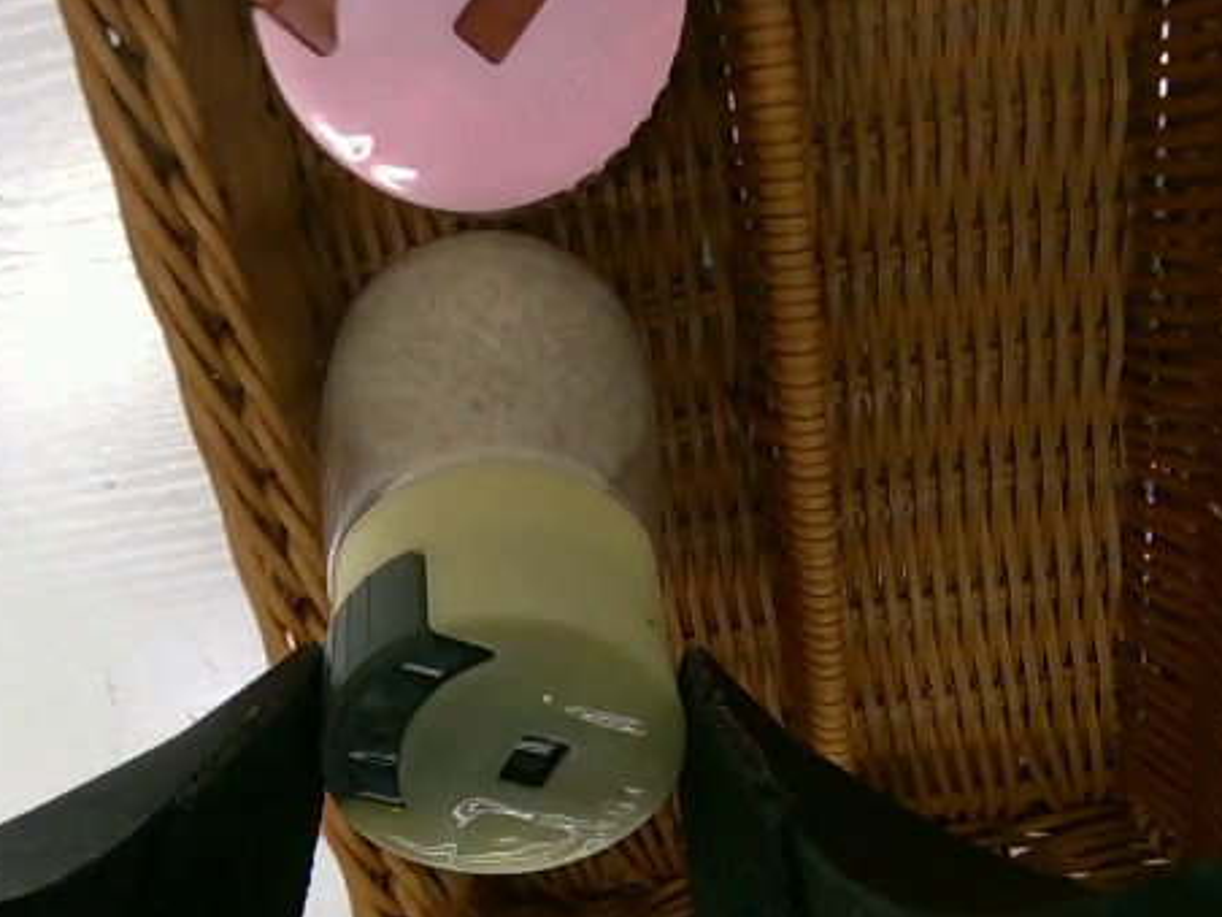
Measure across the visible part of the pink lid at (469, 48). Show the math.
Actual span ≈ 4.4 cm
Edges: (263, 48), (677, 48)
Span in the image = 677 - 263 = 414 px
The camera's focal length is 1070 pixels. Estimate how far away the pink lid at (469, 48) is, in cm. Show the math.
Distance = focal length · actual span / span in the image = 1070 · 4.4 / 414 = 11.4 cm
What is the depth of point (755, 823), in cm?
9.1
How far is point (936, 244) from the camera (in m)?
0.22
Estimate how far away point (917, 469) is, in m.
0.24
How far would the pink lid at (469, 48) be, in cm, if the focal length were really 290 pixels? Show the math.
Distance = focal length · actual span / span in the image = 290 · 4.4 / 414 = 3.1 cm
